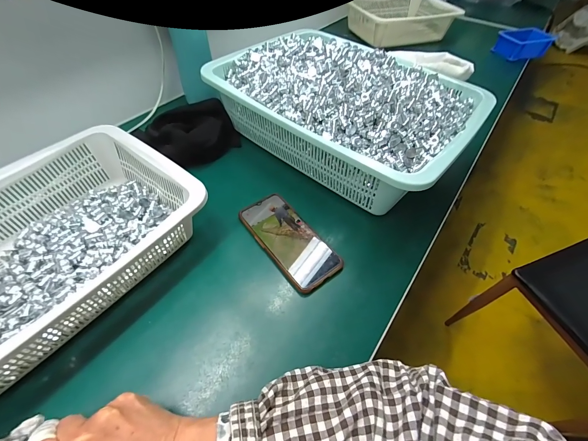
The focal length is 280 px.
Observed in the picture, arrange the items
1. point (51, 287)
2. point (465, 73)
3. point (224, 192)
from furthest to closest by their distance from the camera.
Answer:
1. point (465, 73)
2. point (224, 192)
3. point (51, 287)

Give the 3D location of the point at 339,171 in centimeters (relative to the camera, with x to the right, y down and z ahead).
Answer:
(6.8, -7.4, 42.2)

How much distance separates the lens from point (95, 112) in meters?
0.67

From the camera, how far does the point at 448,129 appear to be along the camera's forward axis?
1.397 ft

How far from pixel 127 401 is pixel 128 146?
32.7 centimetres

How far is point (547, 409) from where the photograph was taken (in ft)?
3.22

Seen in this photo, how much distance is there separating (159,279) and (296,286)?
18.5 cm

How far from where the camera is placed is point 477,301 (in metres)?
1.04

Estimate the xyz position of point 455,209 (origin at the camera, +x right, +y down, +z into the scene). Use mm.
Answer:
(1039, -73, 1807)

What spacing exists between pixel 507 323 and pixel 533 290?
418mm

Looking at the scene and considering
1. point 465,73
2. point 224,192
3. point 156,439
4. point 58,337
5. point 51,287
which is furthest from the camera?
point 465,73

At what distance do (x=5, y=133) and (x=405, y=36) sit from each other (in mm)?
1088

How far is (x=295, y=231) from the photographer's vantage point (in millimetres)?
417

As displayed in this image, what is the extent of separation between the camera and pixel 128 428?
0.698 feet

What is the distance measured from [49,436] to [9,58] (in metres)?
0.62

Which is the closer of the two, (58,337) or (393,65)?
(58,337)

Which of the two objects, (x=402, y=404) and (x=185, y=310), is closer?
(x=402, y=404)

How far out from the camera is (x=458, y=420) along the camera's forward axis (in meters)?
0.22

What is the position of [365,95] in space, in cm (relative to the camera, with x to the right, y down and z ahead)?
(10.5, -18.3, 41.2)

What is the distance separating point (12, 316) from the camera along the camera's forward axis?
326 mm

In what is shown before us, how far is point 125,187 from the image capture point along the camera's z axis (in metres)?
0.45

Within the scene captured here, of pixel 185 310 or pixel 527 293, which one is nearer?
pixel 185 310

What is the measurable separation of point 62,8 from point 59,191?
408 mm
